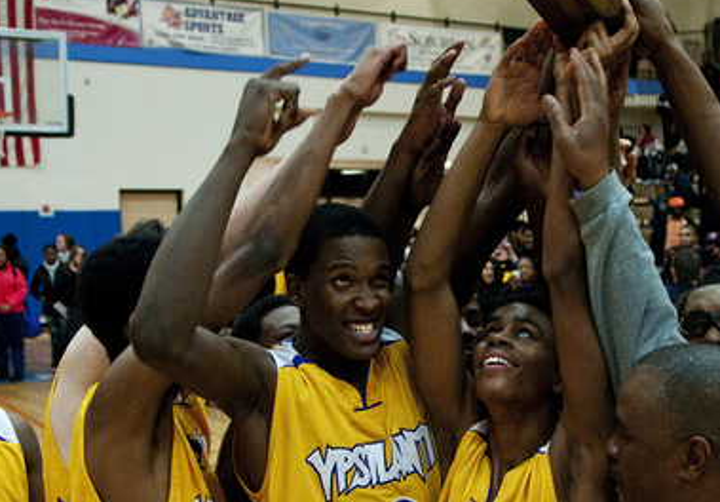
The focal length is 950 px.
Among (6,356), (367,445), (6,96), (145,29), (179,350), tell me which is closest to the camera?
(179,350)

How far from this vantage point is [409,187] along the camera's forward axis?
2.46 meters

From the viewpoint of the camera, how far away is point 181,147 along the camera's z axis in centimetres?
1640

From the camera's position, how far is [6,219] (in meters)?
15.3

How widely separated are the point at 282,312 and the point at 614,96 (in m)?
1.31

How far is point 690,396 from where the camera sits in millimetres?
1453

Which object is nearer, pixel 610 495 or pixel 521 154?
pixel 610 495

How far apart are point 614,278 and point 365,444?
0.68m

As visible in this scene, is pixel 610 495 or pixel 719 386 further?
pixel 610 495

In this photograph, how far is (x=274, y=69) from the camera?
2068 mm

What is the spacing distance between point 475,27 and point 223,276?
18.1 m

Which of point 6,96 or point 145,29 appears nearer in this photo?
point 6,96

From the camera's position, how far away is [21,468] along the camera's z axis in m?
2.63

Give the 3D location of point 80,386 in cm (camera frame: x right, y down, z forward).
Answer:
(-70, 34, 243)

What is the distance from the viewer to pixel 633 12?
1.89 m

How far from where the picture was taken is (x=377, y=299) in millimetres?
2101

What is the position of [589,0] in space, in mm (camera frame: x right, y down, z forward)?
(443, -480, 1812)

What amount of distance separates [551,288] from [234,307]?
2.14 ft

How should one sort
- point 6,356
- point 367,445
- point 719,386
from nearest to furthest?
point 719,386 → point 367,445 → point 6,356

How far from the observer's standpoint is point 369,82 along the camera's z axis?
7.12 feet

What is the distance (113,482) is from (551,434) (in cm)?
92

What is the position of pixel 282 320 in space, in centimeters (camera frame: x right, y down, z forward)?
(-23, 21, 283)

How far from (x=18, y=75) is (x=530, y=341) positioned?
8499 mm
